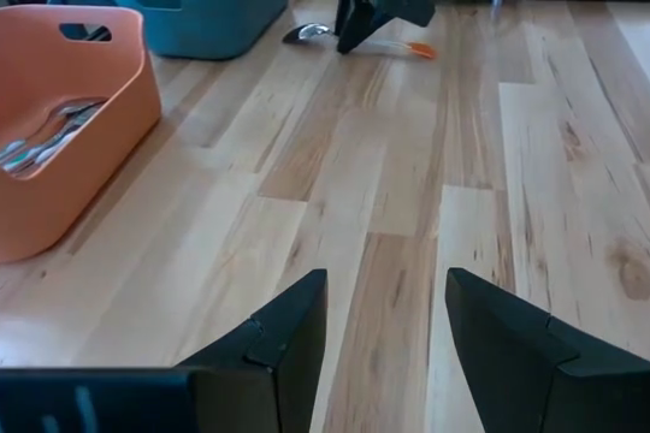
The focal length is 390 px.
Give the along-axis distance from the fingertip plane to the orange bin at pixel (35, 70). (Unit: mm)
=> The remaining forward travel before the fingers are even with the orange bin at pixel (35, 70) is 259 mm.
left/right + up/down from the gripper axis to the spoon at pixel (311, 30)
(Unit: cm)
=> Aligning the claw with the spoon at pixel (311, 30) in the gripper's frame takes 6.1 cm left and 10.6 cm up.
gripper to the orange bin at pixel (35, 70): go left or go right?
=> To reach the orange bin at pixel (35, 70), the hand has to go left.
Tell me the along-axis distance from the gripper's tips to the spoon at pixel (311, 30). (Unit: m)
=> The gripper's remaining advance to be level with the spoon at pixel (311, 30) is 0.381 m.
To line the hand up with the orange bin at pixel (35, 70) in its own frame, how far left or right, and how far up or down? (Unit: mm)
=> The alignment correction needed for the orange bin at pixel (35, 70) in gripper coordinates is 287 mm left and 63 mm up.
